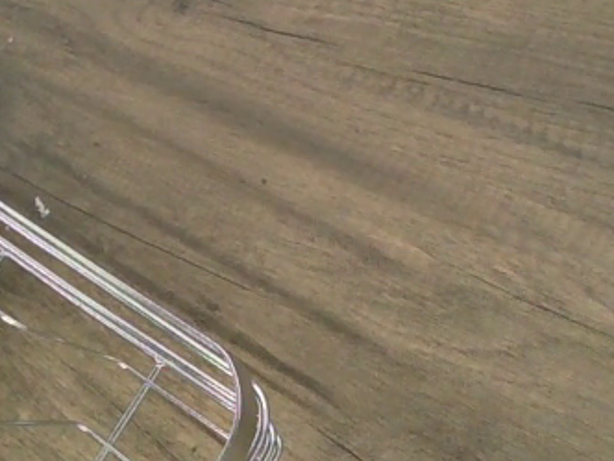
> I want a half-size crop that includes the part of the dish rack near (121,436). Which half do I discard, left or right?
right
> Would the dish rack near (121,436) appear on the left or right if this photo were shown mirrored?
right
